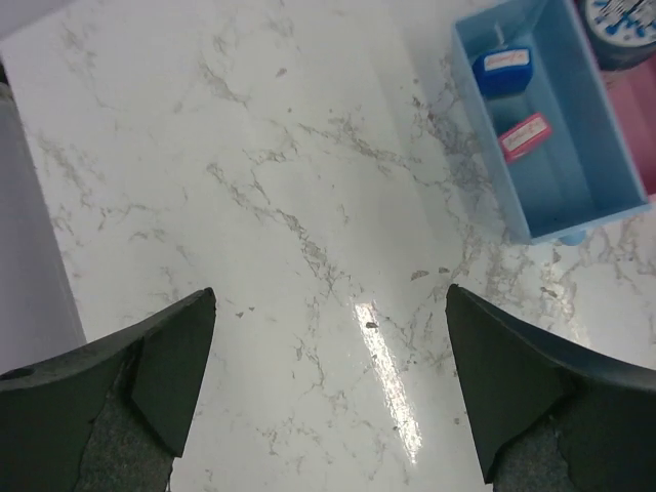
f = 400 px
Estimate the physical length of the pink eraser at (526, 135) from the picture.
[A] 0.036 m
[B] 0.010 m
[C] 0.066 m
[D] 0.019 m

[A] 0.036 m

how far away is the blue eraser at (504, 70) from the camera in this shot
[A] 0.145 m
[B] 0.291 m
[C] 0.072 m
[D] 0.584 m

[B] 0.291 m

